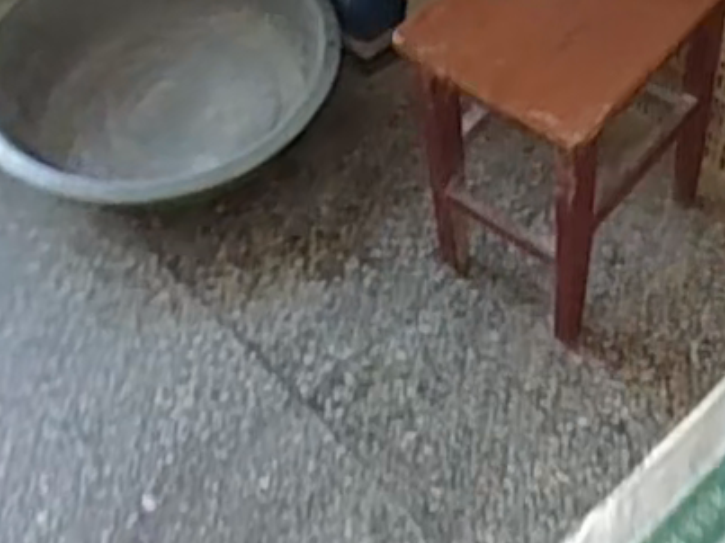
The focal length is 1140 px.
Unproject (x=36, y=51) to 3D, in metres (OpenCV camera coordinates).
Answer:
(-0.496, -0.355, 1.923)

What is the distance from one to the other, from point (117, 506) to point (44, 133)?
0.652 m

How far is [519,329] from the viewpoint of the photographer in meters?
1.641

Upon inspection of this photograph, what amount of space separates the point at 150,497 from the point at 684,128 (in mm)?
865

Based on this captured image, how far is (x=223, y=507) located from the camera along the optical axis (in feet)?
5.144

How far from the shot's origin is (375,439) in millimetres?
1581

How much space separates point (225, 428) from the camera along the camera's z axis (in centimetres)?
161.8

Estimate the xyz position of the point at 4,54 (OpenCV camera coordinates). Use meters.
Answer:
(-0.537, -0.344, 1.899)

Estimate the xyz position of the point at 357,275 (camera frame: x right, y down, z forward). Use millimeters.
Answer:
(2, 3, 1688)

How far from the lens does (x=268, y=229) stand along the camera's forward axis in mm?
1753

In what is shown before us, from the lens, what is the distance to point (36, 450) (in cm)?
165.1

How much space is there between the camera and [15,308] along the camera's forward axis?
1793mm

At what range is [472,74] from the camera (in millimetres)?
1243

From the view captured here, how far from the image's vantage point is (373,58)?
6.008 ft
